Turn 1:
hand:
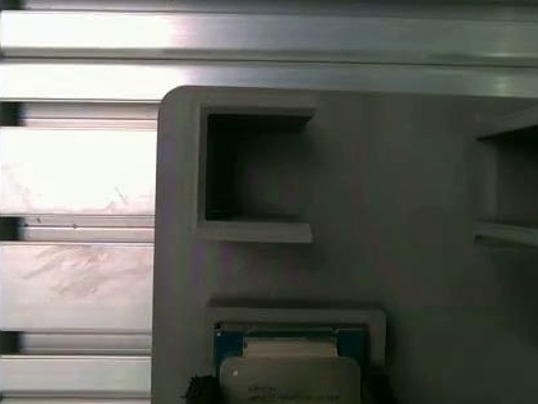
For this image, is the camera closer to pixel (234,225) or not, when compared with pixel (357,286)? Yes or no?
yes

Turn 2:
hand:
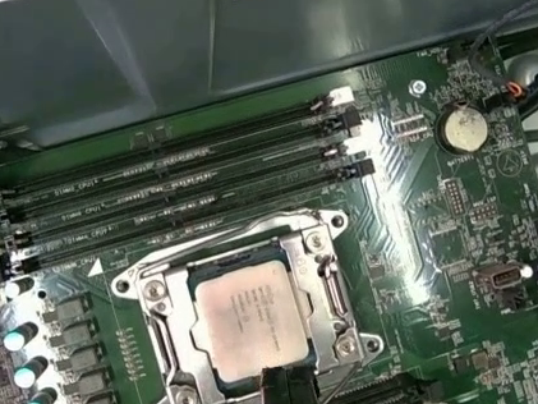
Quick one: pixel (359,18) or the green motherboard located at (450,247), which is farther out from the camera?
the green motherboard located at (450,247)

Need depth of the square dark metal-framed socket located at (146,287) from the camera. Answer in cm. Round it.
20 cm

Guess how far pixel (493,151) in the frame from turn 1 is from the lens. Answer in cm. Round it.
17 cm

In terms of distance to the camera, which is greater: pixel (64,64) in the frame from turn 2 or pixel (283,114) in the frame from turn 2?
pixel (283,114) in the frame from turn 2

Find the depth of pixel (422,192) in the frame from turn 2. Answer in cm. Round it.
23 cm

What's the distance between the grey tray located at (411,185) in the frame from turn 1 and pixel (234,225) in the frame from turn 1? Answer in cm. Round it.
7 cm

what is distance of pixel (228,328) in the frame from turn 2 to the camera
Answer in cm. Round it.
21 cm

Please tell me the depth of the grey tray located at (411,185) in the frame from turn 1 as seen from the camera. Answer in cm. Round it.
17 cm

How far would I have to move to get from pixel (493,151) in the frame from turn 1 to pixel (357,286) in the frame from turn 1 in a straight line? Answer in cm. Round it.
7 cm

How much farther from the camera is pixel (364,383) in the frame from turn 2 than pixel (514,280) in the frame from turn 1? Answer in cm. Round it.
5 cm

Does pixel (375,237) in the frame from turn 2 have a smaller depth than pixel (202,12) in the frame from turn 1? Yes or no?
no

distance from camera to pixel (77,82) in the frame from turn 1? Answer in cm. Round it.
17 cm

